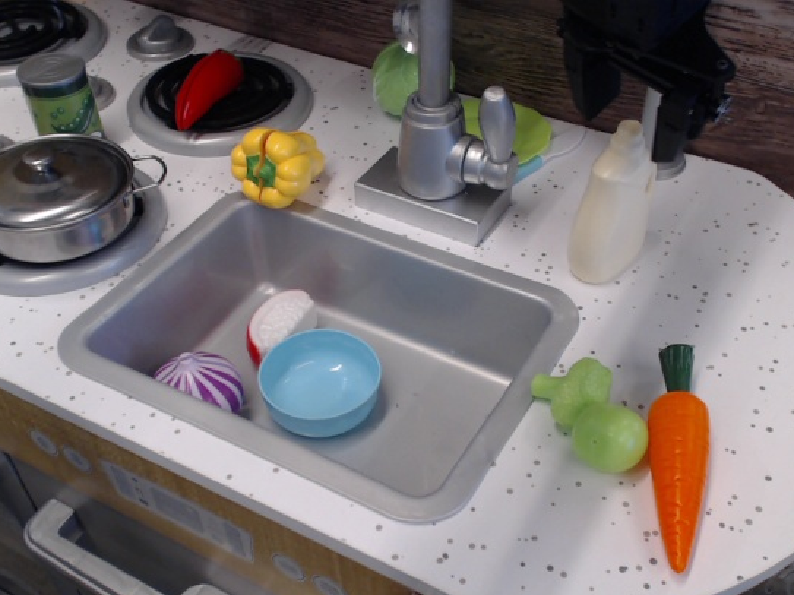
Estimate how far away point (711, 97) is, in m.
0.413
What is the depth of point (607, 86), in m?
0.483
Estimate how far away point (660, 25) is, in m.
0.403
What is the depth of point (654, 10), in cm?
39.2
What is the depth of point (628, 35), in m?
0.414
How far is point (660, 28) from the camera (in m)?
0.405
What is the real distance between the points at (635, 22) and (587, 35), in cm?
4.6
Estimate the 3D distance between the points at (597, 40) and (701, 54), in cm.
6.0
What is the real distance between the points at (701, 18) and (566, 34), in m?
0.066
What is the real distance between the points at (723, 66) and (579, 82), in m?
0.084
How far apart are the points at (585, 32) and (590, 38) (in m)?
0.004
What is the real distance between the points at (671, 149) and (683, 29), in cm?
5.8
